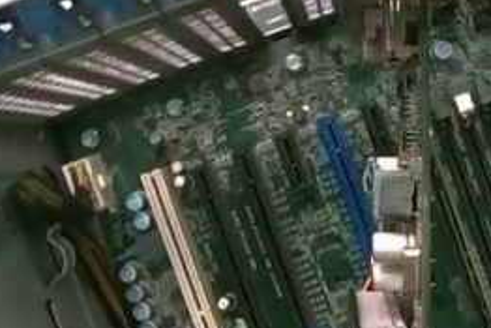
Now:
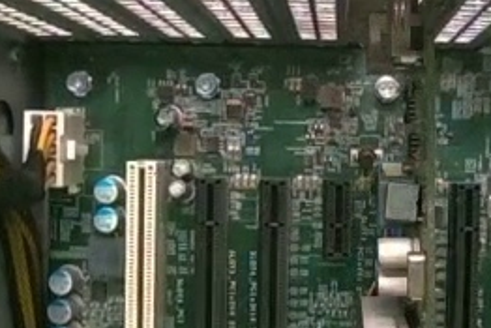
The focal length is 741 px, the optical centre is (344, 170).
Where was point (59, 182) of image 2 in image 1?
[101, 205]
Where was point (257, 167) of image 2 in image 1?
[228, 148]
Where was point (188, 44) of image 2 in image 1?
[151, 85]
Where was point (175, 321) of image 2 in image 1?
[212, 273]
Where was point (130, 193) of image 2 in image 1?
[150, 197]
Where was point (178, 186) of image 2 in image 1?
[180, 179]
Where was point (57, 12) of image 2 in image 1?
[61, 92]
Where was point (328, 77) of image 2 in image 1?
[252, 71]
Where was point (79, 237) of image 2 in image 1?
[128, 240]
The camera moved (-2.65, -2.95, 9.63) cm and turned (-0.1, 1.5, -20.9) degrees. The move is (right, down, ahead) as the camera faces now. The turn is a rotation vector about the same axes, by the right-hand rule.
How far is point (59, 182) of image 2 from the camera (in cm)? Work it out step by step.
Same point in image 1: (101, 205)
Lens distortion: small
Without the rotation = (101, 205) rotated by (0.1, -1.5, 20.9) degrees = (84, 111)
Parallax in y = 111 - 182 = -71 px
Pixels from centre = 111 - 170 = -59 px
Depth = (focal length * move down - pixels from centre * move ahead) / parallax = (741 * (-2.95) - (-59) * 9.63) / (-71) = (-2185.95 - (-568.17)) / (-71) = -1617.78 / (-71) = 22.8 cm
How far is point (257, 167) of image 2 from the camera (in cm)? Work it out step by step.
Same point in image 1: (228, 148)
Lens distortion: small
Without the rotation = (228, 148) rotated by (0.1, -1.5, 20.9) degrees = (224, 103)
Parallax in y = 103 - 167 = -64 px
Pixels from centre = 103 - 170 = -67 px
Depth = (focal length * move down - pixels from centre * move ahead) / parallax = (741 * (-2.95) - (-67) * 9.63) / (-64) = (-2185.95 - (-645.21)) / (-64) = -1540.74 / (-64) = 24.1 cm
